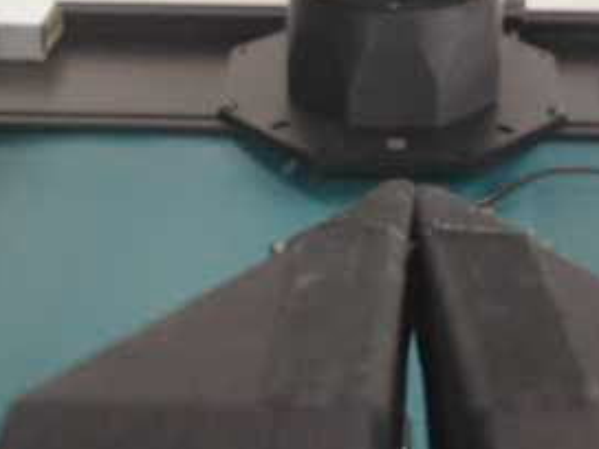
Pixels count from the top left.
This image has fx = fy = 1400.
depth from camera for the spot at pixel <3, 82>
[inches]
34.6 inches
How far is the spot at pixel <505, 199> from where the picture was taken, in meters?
0.760 meters
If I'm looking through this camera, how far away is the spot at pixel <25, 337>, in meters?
0.661 meters
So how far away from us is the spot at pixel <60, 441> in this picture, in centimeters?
9.2 centimeters
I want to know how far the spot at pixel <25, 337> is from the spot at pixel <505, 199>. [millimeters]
267 millimeters
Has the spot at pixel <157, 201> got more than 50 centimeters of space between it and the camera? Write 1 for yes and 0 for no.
1
